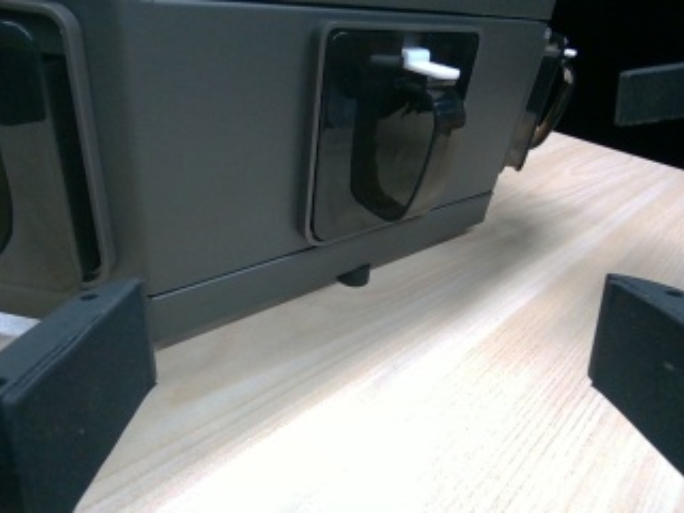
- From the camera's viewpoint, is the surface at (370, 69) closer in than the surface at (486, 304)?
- Yes.
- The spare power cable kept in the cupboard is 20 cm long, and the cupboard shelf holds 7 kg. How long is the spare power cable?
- 20 cm
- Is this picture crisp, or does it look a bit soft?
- It looks a bit soft, with fine details slightly blurred.
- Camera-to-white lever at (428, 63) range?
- Roughly 15.6 centimetres from the viewpoint.
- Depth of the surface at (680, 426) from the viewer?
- Estimated at 7.6 centimetres.
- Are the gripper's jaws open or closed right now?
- Open
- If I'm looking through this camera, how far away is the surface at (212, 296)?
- Close to 16.2 centimetres.
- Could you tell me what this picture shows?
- A dark grey boxy appliance with glossy black, handled drawer-like parts stands on a light wood-grain surface, with dark gripper fingers at the edges of the view.
